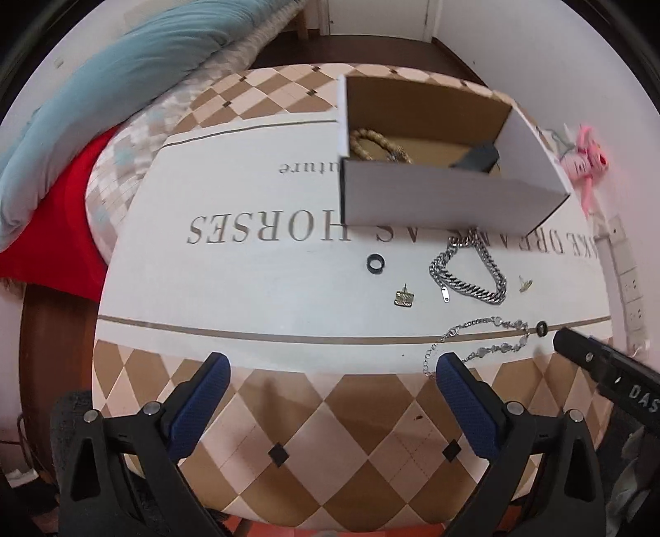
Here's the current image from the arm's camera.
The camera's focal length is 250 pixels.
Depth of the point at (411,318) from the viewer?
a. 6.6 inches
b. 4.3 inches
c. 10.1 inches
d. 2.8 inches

a

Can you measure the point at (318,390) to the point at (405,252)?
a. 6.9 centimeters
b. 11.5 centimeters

b

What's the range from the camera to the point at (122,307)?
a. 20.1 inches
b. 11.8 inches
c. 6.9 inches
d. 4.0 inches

c

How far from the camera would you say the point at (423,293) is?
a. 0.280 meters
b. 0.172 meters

b

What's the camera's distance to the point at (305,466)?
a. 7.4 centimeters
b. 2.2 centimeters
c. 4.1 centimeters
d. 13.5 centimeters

d

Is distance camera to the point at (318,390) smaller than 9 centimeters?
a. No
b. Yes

a

